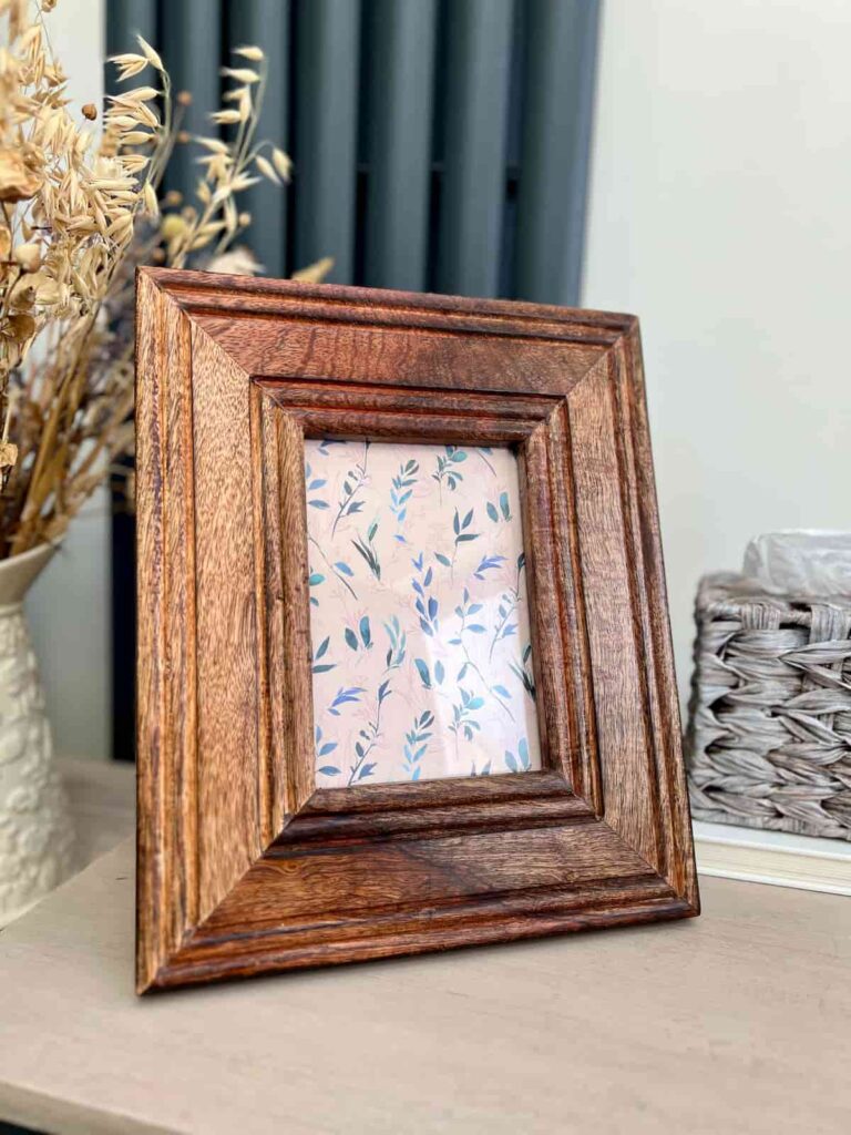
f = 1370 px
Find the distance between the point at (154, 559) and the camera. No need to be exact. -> 54 cm.
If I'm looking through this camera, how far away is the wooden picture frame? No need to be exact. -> 55 cm.
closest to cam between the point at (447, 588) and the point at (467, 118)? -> The point at (447, 588).
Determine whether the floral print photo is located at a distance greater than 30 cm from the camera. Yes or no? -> Yes.
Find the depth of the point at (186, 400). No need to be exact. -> 56 cm.
